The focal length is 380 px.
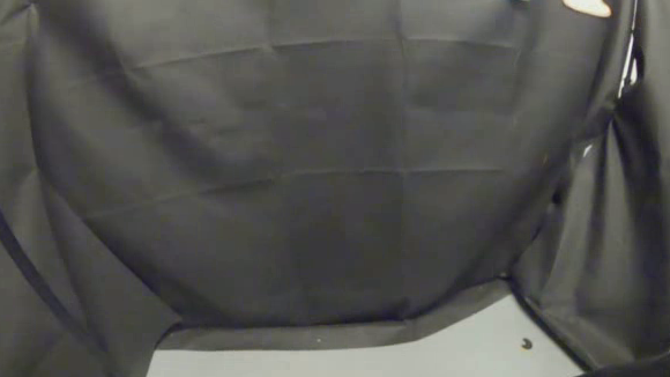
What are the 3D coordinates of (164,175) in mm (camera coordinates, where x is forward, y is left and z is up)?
(899, 444, 61)

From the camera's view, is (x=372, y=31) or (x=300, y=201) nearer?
(x=372, y=31)

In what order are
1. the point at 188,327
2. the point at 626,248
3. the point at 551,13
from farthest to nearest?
the point at 188,327
the point at 626,248
the point at 551,13

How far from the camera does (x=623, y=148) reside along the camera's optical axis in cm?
94.4

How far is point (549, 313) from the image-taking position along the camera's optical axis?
1.066 m

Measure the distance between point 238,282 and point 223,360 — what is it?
324 millimetres

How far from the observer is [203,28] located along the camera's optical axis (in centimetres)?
75.2

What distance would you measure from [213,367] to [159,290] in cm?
33.8

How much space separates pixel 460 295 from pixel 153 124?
3.840ft

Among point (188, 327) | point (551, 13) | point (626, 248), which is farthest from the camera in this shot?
point (188, 327)

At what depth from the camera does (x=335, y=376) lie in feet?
3.256

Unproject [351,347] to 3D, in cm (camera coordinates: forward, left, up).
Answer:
(107.8, -4.6, -57.4)

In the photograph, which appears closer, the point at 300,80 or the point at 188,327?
the point at 300,80

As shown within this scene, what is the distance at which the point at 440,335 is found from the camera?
3.579ft

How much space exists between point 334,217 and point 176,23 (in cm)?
71.6

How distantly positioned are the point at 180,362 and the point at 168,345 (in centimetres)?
10.0

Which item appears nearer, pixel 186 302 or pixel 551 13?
pixel 551 13

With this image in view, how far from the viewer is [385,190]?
38.18 inches

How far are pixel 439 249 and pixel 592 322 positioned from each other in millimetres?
641

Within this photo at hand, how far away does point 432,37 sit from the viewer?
805mm

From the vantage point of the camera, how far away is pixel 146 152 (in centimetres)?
86.5

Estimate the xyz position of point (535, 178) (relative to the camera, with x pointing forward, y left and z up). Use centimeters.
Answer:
(100.9, -60.0, 6.2)

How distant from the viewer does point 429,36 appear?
0.802 meters
